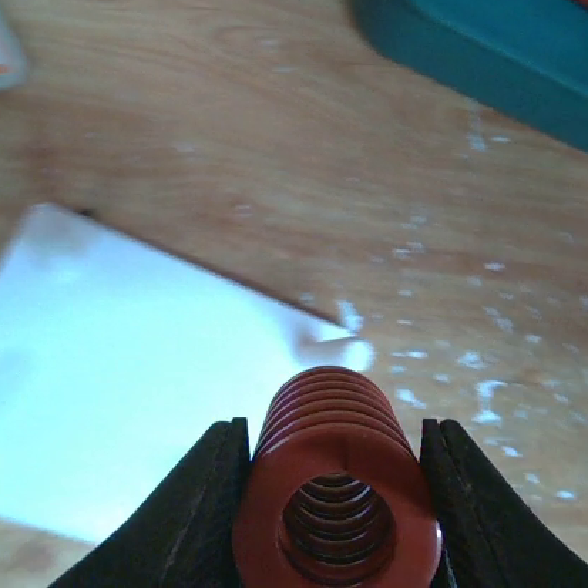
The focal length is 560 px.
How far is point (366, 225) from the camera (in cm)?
30.9
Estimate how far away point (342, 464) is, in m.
0.082
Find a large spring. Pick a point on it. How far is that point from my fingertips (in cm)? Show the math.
Where the fingertips would meet: at (337, 448), depth ≈ 9.5 cm
Large spring: at (333, 513), depth ≈ 9.4 cm
Ahead = object depth - fingertip depth = 9.4 - 9.5 = -0.1 cm
Right of the fingertips ≈ -0.1 cm
Down from the fingertips ≈ 1.1 cm
Straight-line distance = √(ahead² + right² + down²) = √((-0.1)² + (-0.1)² + 1.1²) = 1.1 cm
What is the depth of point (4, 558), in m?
0.220
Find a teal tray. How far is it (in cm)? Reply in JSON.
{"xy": [527, 26], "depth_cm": 38.2}
